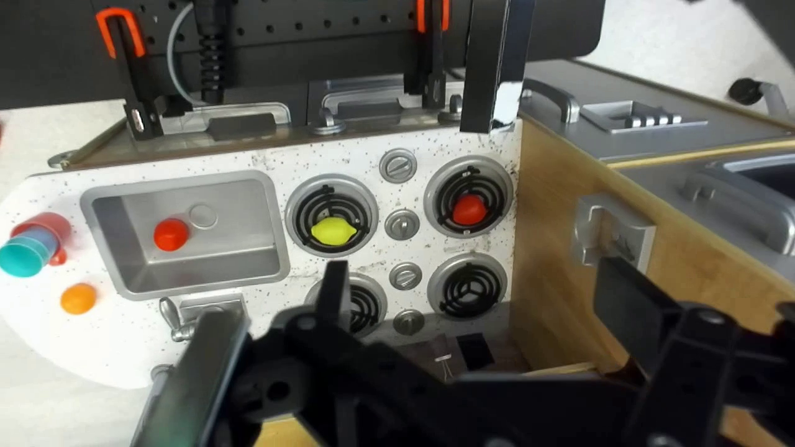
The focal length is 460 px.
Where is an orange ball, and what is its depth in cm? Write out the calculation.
Position in the image: (78, 299)
Edge pixels: (72, 285), (85, 312)
Apparent size = √((85 − 72)² + (312 − 285)²) = 30 px
Actual size ≈ 4.2 cm
Distance = focal length × actual size ÷ apparent size = 460 × 4.2 ÷ 30 = 64.4 cm
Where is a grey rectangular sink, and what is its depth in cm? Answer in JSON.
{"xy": [230, 227], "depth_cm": 72.0}
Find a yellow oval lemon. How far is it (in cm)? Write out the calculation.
Position in the image: (333, 231)
Edge pixels: (320, 220), (346, 243)
Apparent size = √((346 − 320)² + (243 − 220)²) = 35 px
Actual size ≈ 4.8 cm
Distance = focal length × actual size ÷ apparent size = 460 × 4.8 ÷ 35 = 63.1 cm
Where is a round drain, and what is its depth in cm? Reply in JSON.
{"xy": [203, 216], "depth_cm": 70.7}
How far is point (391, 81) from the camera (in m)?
0.72
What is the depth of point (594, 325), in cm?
51.4
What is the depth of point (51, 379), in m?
1.43
